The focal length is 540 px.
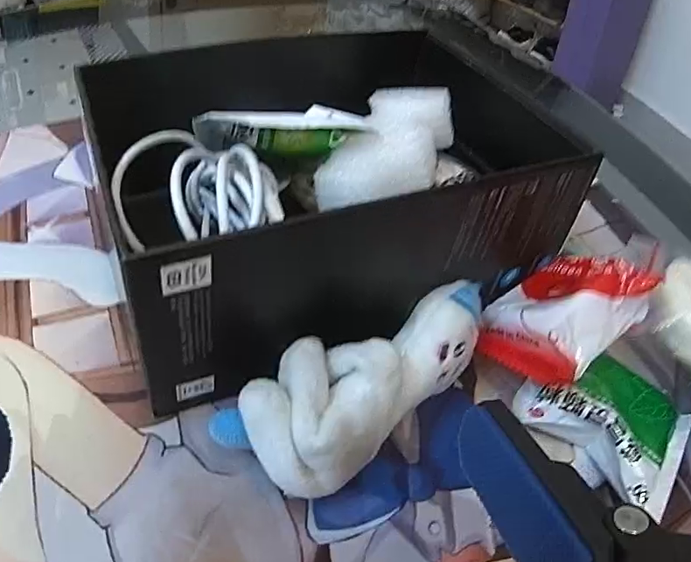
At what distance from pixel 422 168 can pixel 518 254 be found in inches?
1.98

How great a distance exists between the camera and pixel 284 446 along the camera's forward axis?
0.457ft

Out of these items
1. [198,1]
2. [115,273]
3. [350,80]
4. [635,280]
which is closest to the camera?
[635,280]

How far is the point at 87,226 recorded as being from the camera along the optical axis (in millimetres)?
222

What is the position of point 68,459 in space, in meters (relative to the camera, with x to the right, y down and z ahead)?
(-0.086, 0.059, 0.149)

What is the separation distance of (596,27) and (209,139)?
139.6 cm

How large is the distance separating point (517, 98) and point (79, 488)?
224 millimetres

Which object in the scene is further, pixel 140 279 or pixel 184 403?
pixel 184 403

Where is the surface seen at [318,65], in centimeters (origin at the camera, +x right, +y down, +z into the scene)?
(-1.0, -9.9, 23.5)

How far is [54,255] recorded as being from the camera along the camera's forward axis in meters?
0.206

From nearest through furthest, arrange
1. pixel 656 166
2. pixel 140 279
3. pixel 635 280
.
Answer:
pixel 140 279
pixel 635 280
pixel 656 166

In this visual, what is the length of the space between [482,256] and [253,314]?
8.6 centimetres

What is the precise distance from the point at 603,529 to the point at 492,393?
12.6cm

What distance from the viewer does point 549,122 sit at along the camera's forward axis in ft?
0.675

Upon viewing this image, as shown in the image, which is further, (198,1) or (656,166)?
(198,1)

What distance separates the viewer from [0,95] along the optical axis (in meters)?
0.301

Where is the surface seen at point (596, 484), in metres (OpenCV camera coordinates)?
(0.096, 0.074, 0.174)

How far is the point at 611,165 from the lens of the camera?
1.135ft

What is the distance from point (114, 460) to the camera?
15.2cm

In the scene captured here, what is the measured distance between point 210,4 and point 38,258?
0.380 m

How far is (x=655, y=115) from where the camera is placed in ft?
4.534

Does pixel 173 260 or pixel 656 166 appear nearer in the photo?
pixel 173 260

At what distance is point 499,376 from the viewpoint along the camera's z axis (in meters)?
0.202
